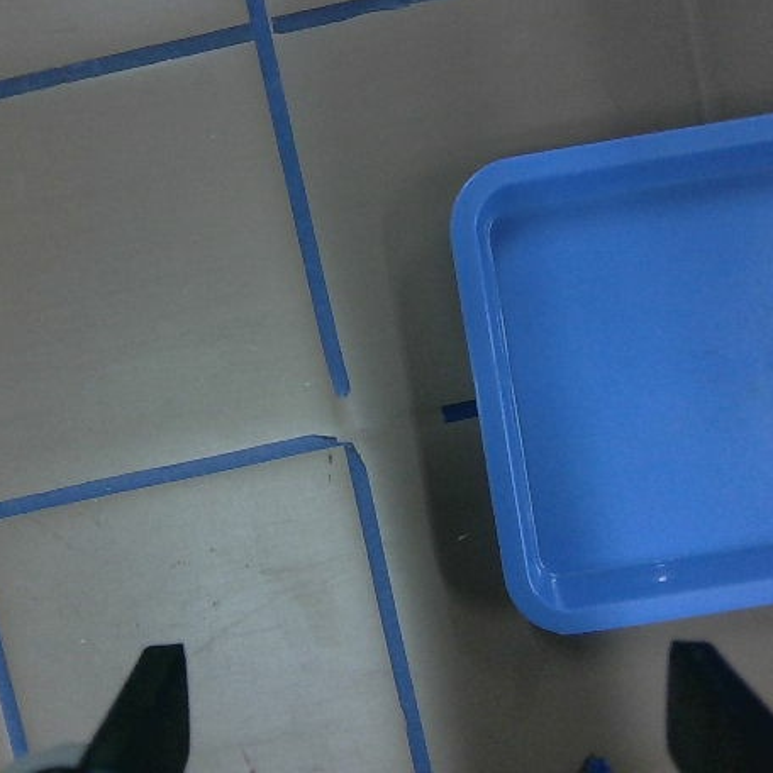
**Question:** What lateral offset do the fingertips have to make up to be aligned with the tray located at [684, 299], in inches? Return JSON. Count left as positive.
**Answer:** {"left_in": -6.7}

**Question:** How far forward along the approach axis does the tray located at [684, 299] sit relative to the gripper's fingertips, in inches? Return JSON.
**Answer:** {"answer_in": 12.0}

